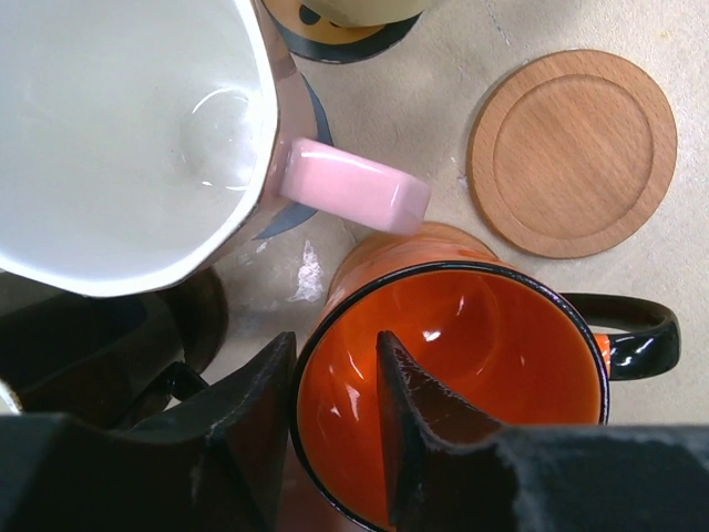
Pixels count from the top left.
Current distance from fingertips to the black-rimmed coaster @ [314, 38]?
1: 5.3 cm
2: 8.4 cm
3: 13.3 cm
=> 3
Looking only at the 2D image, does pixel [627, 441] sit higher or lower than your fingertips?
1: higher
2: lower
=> 2
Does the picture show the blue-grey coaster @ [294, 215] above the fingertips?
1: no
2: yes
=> 2
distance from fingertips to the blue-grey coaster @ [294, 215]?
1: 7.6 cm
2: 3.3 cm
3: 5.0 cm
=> 1
